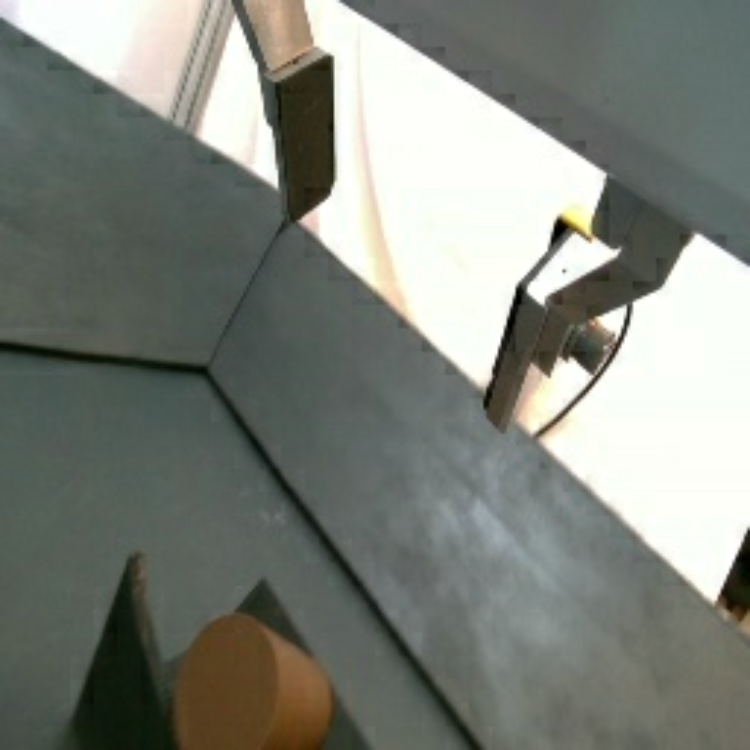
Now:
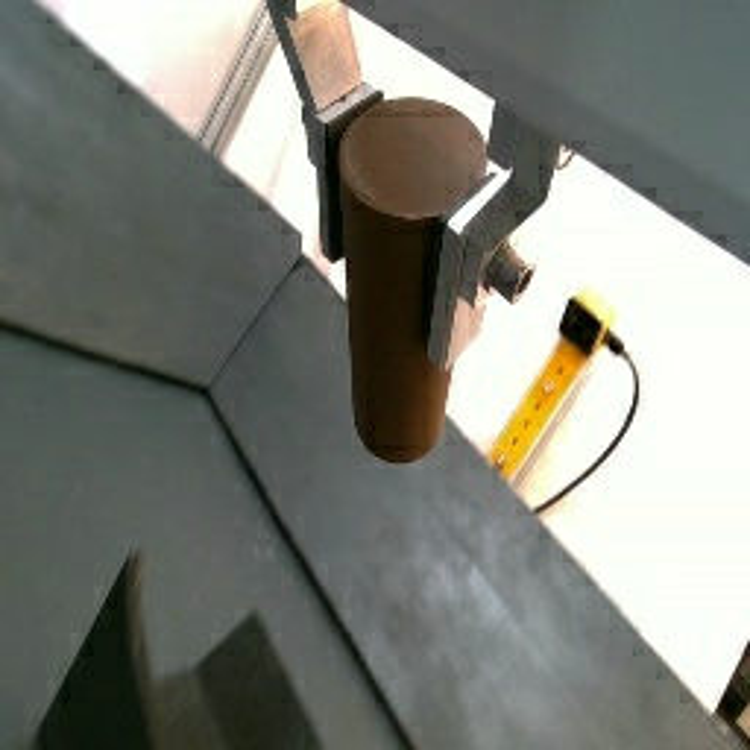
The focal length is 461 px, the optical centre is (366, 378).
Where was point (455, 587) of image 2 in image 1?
[459, 522]
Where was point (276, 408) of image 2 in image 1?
[274, 376]
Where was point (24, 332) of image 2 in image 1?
[19, 347]
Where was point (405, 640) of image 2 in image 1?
[414, 579]
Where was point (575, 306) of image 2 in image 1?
[563, 223]
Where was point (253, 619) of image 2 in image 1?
[263, 586]
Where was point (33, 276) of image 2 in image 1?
[19, 291]
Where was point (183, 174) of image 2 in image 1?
[155, 157]
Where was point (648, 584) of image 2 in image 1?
[651, 489]
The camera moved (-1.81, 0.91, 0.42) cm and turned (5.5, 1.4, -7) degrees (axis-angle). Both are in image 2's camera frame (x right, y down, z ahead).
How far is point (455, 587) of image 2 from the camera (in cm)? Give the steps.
In image 1: (459, 522)
Lens distortion: small, but non-square pixels can throw off triangulation
Estimated depth: about 39.9 cm
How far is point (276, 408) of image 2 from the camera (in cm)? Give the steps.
In image 1: (274, 376)
Lens distortion: small
Without the rotation = (274, 376) rotated by (-5.5, -1.4, 7) degrees = (260, 408)
Parallax in x = 260 - 276 = -16 px
Pixels from centre = 260 - 366 = -106 px
Depth = (focal length * move right - pixels from centre * move ahead) / parallax = (461 * (-1.81) - (-106) * 0.42) / (-16) = (-834.41 - (-44.52)) / (-16) = -789.89 / (-16) = 49.4 cm
